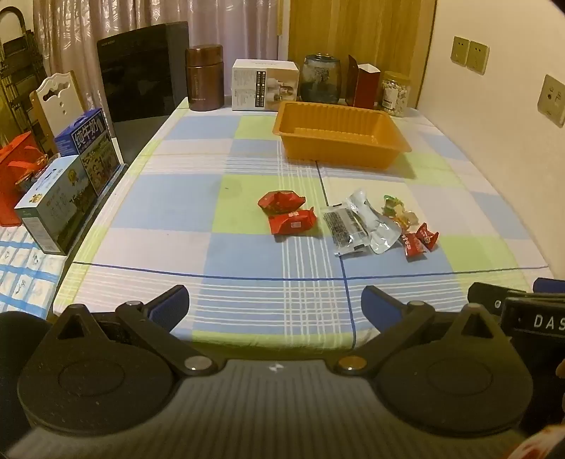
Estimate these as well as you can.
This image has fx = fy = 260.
> How far into the scene is the surface at x=163, y=156, counting from the camera in mm?
520mm.
> What's the 3D distance the surface at x=323, y=95 to the surface at x=471, y=224 in mm?
542mm.
> The surface at x=75, y=358 vs the surface at x=357, y=214, which is nearer the lens?
The surface at x=75, y=358.
> Let me know the depth of the surface at x=118, y=290. Answer in mm.
287mm.
> Range to the surface at x=121, y=154 in mm?
1016mm.
> Please tell me the depth of the surface at x=323, y=95 as seen from the camera. Answer in mm.
712mm.
> Depth to the surface at x=471, y=224, please. Answer in mm.
400mm.
